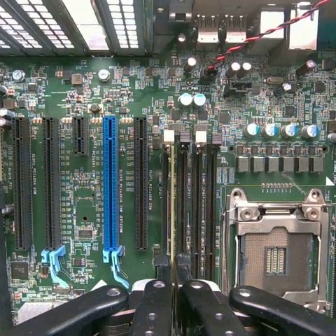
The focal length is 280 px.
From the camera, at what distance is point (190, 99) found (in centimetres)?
18.5

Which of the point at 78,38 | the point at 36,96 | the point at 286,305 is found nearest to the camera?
the point at 286,305

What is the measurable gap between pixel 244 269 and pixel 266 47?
0.151 m

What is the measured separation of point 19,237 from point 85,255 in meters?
0.046

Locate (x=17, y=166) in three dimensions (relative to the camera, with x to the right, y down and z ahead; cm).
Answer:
(-10.2, -0.1, 18.1)

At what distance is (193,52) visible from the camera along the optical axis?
0.626 ft

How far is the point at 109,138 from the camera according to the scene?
181 mm

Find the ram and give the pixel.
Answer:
(171, 203)

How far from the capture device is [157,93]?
0.191m

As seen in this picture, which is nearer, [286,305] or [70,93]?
[286,305]

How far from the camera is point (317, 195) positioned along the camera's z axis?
200mm

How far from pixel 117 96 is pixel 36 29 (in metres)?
0.062

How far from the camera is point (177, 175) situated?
0.630ft

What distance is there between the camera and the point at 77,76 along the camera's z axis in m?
0.188

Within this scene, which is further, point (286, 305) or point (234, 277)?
point (234, 277)

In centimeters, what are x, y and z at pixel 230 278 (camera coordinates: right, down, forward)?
(4.5, 7.9, 19.6)

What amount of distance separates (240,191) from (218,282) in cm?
6.7

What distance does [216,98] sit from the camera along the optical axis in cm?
19.4
